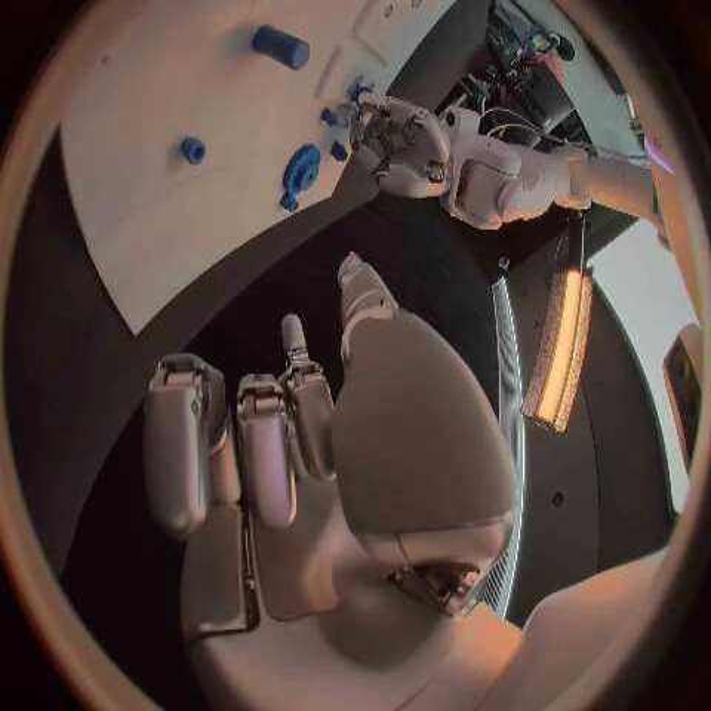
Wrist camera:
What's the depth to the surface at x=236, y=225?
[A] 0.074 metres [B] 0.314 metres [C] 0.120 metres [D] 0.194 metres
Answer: [D] 0.194 metres
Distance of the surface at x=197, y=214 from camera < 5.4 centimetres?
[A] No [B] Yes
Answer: [A] No
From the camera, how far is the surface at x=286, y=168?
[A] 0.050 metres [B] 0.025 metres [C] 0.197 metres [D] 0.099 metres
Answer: [C] 0.197 metres
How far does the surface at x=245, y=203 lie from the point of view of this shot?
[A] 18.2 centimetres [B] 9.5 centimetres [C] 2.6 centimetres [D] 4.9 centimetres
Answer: [A] 18.2 centimetres
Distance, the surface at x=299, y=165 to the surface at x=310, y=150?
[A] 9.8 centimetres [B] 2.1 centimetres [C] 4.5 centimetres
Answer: [B] 2.1 centimetres
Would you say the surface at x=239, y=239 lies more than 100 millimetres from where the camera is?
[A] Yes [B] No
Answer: [A] Yes
